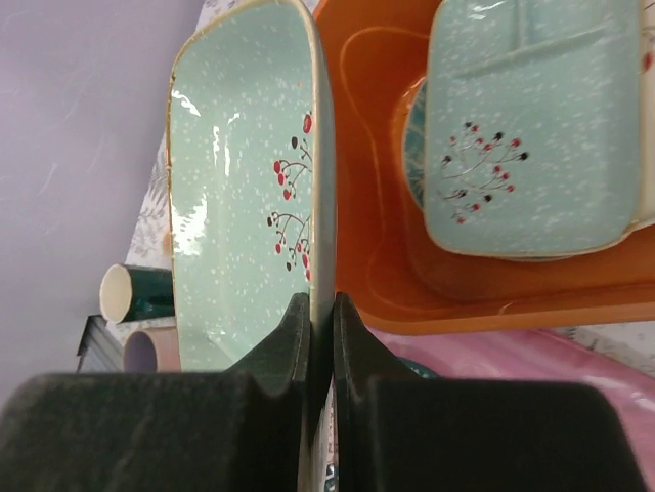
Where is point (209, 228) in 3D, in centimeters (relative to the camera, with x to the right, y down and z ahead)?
(-5.9, -1.1, 20.1)

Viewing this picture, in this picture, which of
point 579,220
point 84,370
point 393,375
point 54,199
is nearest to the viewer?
point 393,375

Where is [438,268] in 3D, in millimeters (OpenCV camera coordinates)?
(106, 17, 386)

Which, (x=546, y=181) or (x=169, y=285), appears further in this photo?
(x=169, y=285)

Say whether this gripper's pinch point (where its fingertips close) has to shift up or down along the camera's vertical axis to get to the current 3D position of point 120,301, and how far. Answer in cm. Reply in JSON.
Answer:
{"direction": "down", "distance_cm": 5.2}

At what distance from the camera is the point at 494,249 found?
269 mm

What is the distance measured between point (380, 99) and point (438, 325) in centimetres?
25.7

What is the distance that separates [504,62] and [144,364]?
1.762ft

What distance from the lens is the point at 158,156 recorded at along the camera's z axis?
741mm

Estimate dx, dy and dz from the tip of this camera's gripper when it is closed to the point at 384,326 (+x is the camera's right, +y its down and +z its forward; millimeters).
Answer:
(37, 29, 108)

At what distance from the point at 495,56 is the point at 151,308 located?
50.0 centimetres

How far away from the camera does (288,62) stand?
15.4 centimetres

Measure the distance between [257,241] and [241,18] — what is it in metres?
0.089

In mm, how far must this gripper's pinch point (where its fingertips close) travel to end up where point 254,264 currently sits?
48

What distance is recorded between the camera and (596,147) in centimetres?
24.8

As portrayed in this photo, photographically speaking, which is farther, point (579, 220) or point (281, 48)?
point (579, 220)

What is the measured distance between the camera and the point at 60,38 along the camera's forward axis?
60.1cm

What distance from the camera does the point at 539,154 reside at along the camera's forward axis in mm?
272

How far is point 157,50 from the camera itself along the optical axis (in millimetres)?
704

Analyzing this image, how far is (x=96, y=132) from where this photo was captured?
2.243ft

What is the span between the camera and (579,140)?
0.839 ft

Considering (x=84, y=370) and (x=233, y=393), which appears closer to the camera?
(x=233, y=393)

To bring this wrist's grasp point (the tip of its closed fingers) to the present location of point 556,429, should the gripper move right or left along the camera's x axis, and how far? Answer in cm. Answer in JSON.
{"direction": "right", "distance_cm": 1.9}

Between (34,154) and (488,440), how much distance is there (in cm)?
78.6

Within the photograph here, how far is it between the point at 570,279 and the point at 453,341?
118 mm

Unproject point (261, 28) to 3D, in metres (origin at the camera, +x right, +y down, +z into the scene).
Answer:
(-0.025, -0.084, 0.151)

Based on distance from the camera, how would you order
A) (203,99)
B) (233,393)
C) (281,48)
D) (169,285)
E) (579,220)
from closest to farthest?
(233,393)
(281,48)
(203,99)
(579,220)
(169,285)
